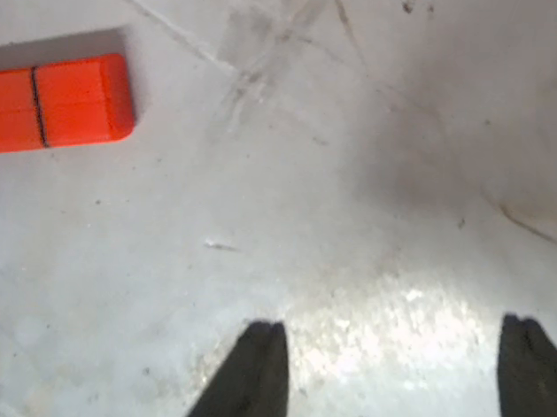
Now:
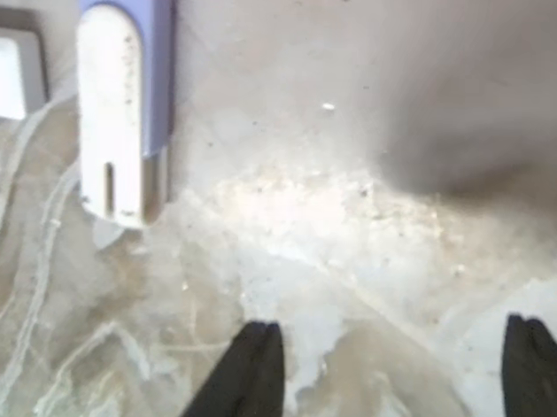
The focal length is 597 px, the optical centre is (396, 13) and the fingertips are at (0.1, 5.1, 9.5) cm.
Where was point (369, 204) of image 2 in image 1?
[152, 381]
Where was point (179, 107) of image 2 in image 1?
out of view
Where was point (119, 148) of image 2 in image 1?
out of view
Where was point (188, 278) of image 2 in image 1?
out of view
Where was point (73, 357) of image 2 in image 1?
out of view
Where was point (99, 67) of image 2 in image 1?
out of view
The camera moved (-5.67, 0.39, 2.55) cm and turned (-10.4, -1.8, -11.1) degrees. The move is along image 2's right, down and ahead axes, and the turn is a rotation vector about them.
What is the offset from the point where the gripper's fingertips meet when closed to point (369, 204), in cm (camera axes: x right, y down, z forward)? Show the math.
Same point in image 1: (152, 381)
Lens distortion: small
With the camera's turn undone = (152, 381) rotated by (10.4, 1.8, 11.1) degrees = (142, 197)
Parallax in x = 142 − 369 = -227 px
Pixels from centre = 142 − 396 = -254 px
Depth = (focal length × move right − pixels from centre × move ahead) ÷ parallax = (597 × (-5.67) − (-254) × 2.55) ÷ (-227) = (-3384.99 − (-647.7)) ÷ (-227) = -2737.29 ÷ (-227) = 12.1 cm
Right of the camera ≈ -0.5 cm
Down from the camera ≈ 3.6 cm
Offset = (right, down, depth) − fingertips = (-0.5, 3.6, 12.1) − (0.1, 5.1, 9.5) = (-0.6, -1.5, 2.6) cm
Between the fingers? no
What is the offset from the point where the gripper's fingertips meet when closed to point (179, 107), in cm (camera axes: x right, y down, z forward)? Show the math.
Same point in image 1: out of view, so can't triangulate
Depth ≈ 13.0 cm
Right of the camera = (x − centre x) × depth ÷ focal length = (179 − 396) × 13.0 ÷ 597 = -4.7 cm
Down from the camera = (y − centre y) × depth ÷ focal length = (107 − 13) × 13.0 ÷ 597 = 2.0 cm
Offset = (right, down, depth) − fingertips = (-4.7, 2.0, 13.0) − (0.1, 5.1, 9.5) = (-4.8, -3.1, 3.5) cm
Between the fingers? no
